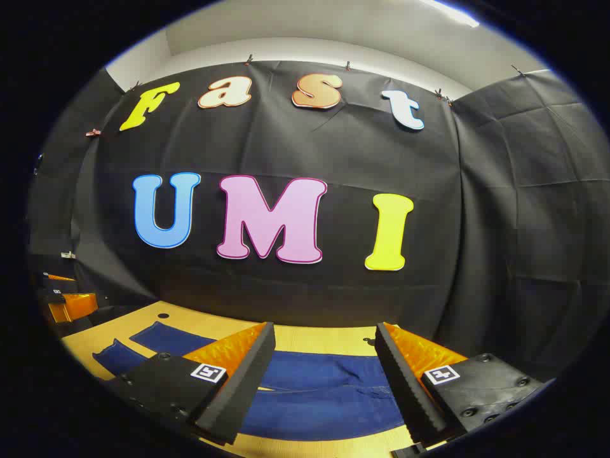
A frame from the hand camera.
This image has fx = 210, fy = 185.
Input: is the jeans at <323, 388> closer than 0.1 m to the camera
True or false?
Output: false
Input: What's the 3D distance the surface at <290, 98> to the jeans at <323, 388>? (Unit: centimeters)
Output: Just about 108.4 cm.
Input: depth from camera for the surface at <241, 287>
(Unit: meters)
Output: Looks like 0.686 m.
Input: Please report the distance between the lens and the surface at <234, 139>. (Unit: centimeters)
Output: Close to 67.6 cm.
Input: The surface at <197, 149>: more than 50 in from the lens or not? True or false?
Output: false
